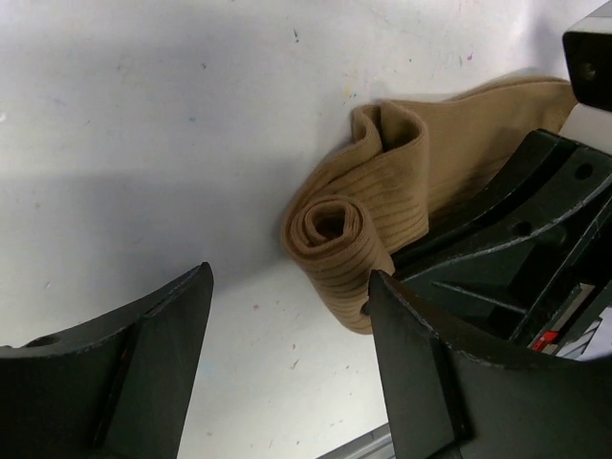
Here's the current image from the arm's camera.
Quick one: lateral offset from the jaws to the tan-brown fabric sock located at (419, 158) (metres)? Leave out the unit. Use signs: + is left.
-0.053
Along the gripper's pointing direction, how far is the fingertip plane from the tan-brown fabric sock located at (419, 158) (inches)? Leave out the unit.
1.7
